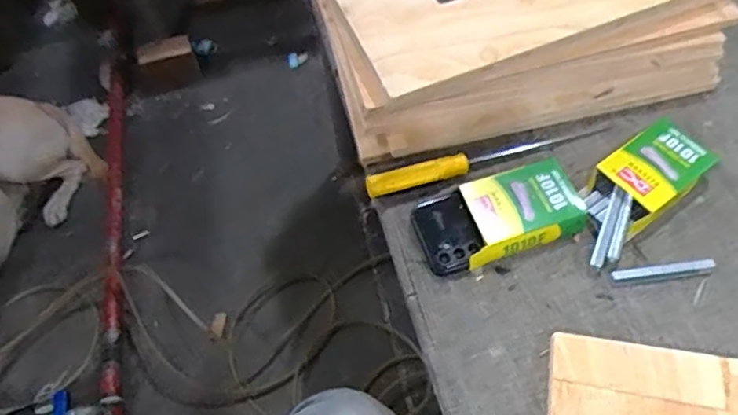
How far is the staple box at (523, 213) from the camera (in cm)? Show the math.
Opposite edges: (468, 260), (587, 218)
True size across the line of sight ≈ 13.0 cm
Apparent size = √((587 − 468)² + (260 − 218)²) = 126 px
Focal length ≈ 590 px
Distance = focal length × true size ÷ apparent size = 590 × 13.0 ÷ 126 = 60.9 cm
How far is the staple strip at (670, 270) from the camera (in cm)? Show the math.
Opposite edges: (611, 278), (716, 264)
True size across the line of sight ≈ 10.4 cm
Apparent size = √((716 − 611)² + (278 − 264)²) = 106 px
Distance = focal length × true size ÷ apparent size = 590 × 10.4 ÷ 106 = 57.9 cm
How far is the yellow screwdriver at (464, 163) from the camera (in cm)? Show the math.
Opposite edges: (366, 190), (605, 126)
True size across the line of sight ≈ 27.4 cm
Apparent size = √((605 − 366)² + (190 − 126)²) = 247 px
Distance = focal length × true size ÷ apparent size = 590 × 27.4 ÷ 247 = 65.4 cm
